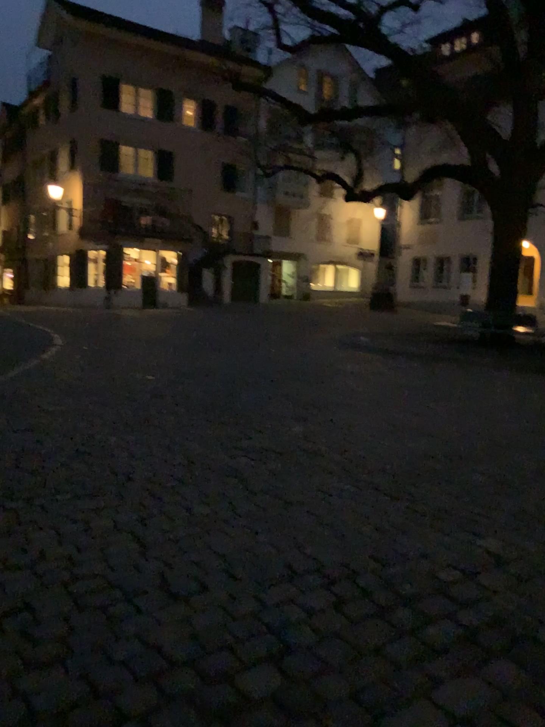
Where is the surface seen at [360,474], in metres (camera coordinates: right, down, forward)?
(0.61, 0.82, 4.10)

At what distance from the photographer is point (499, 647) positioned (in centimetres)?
219

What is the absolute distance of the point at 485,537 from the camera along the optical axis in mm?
3146

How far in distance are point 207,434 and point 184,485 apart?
3.96 feet

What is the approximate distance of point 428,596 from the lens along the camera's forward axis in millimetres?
2521

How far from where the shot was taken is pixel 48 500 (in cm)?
337

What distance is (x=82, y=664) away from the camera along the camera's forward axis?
77.9 inches

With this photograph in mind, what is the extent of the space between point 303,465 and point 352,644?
209cm

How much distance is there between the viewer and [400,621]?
7.62 ft

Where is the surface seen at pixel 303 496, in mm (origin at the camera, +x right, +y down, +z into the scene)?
(197, 861, 3617)

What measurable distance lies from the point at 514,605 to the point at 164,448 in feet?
8.89

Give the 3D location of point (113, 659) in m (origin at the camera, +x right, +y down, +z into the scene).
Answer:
(-0.53, 1.03, 2.01)

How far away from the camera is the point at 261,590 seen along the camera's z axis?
98.1 inches

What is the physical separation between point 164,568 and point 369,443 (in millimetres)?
2611

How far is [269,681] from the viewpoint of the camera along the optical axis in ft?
6.35

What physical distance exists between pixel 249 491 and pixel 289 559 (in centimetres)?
92

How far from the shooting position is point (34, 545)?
2801mm
